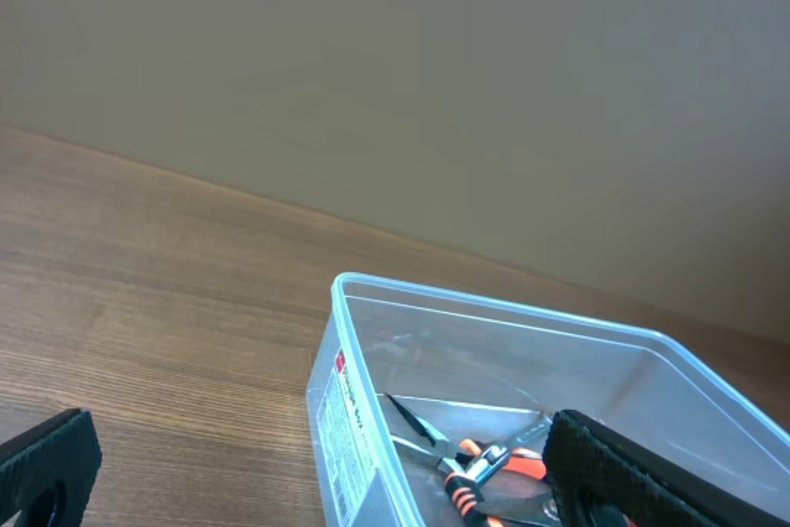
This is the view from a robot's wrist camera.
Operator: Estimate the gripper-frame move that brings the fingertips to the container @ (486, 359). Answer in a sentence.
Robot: Shift 12.7 cm to the right, 15.8 cm down and 23.2 cm forward.
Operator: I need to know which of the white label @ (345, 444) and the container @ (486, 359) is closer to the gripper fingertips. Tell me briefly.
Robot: My pick is the white label.
